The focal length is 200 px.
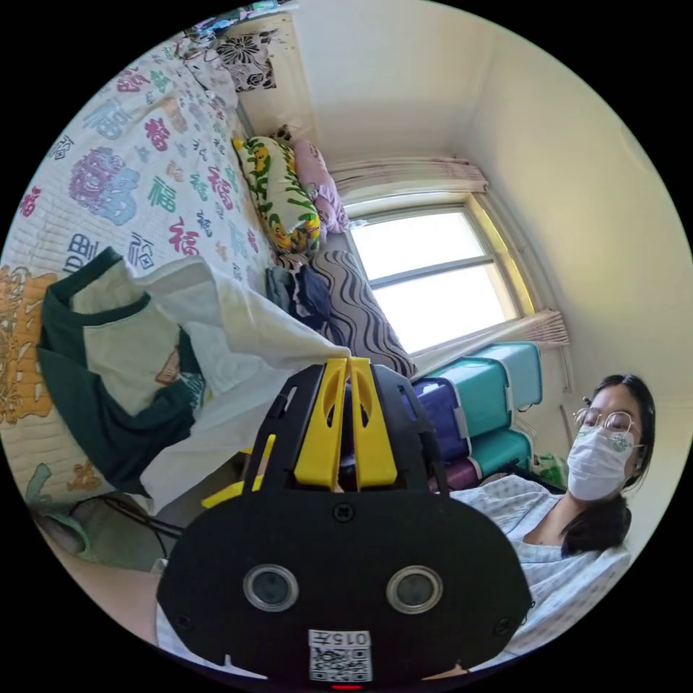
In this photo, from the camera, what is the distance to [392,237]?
239.6 centimetres

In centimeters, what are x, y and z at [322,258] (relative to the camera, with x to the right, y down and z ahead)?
(-24.4, -86.0, 169.7)

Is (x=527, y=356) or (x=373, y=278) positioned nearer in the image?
(x=527, y=356)

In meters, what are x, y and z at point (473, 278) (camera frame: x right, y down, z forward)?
(1.680, -1.025, 2.343)

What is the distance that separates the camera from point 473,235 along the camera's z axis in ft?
7.804

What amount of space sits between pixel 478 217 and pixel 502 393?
2713 mm

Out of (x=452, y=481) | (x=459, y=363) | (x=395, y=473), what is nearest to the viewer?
(x=395, y=473)

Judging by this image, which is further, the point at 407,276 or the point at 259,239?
the point at 407,276

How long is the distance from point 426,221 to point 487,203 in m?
1.031

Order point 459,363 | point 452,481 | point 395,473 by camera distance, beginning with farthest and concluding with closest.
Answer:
1. point 459,363
2. point 452,481
3. point 395,473

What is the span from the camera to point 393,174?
199.1cm

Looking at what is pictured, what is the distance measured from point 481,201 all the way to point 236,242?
127.65 inches

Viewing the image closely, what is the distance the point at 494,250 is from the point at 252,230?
10.016 ft

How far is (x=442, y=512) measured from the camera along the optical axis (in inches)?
1.73

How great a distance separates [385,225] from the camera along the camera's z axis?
2414 mm

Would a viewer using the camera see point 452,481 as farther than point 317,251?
No

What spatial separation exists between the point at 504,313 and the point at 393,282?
1663mm

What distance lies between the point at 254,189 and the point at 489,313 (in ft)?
9.640

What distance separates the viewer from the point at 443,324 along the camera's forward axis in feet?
7.488

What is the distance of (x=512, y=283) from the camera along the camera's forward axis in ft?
7.120

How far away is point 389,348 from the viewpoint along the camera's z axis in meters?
1.577

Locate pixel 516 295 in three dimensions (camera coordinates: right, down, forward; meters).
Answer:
(2.303, -0.802, 2.161)

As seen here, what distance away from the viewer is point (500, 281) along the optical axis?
226.7 cm
